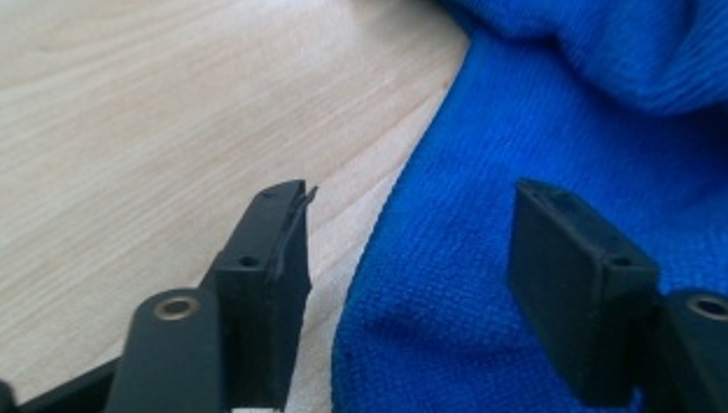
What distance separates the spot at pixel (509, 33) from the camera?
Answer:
14.9 centimeters
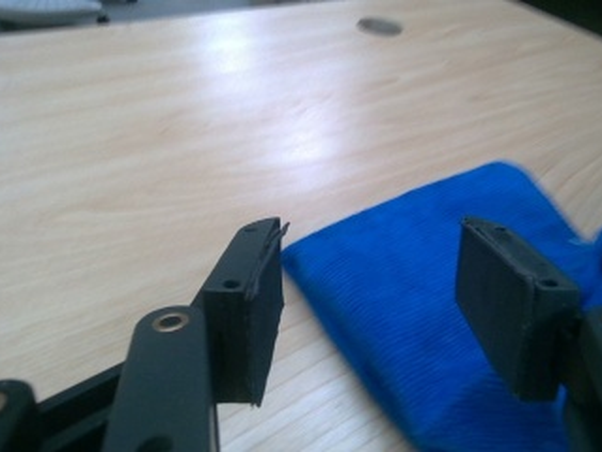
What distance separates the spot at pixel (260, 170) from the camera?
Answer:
25.0 centimeters
